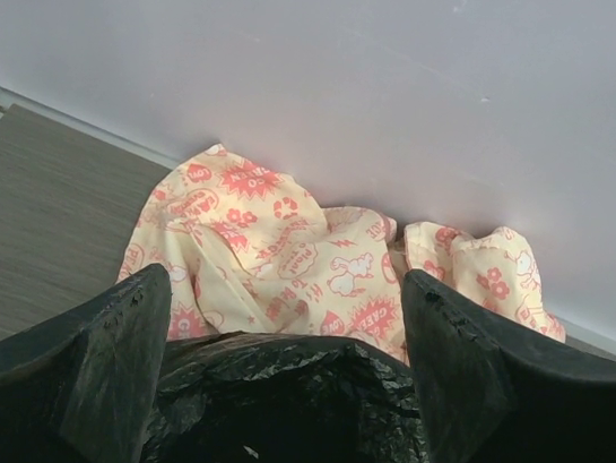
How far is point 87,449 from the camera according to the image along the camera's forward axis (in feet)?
0.29

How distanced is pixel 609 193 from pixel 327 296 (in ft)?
0.93

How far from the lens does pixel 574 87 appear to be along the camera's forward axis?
37.8 centimetres

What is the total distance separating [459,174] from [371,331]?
0.18m

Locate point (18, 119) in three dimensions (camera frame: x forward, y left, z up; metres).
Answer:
(0.488, 0.298, 0.115)

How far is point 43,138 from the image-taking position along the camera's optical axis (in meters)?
0.49

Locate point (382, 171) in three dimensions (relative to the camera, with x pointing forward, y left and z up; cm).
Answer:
(50.3, -7.6, 6.2)

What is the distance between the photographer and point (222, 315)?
0.44 metres

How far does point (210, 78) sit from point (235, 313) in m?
0.21

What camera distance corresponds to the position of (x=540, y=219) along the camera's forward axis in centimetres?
51.5

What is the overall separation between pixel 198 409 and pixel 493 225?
0.43m

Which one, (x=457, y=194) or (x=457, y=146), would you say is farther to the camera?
(x=457, y=194)

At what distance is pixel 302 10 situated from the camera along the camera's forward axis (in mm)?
370

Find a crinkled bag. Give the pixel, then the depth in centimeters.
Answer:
(277, 400), 22.7 centimeters

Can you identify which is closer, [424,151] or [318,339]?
[318,339]

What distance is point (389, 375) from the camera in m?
0.23

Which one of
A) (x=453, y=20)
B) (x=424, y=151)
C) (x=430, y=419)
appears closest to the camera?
(x=430, y=419)

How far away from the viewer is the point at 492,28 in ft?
1.16
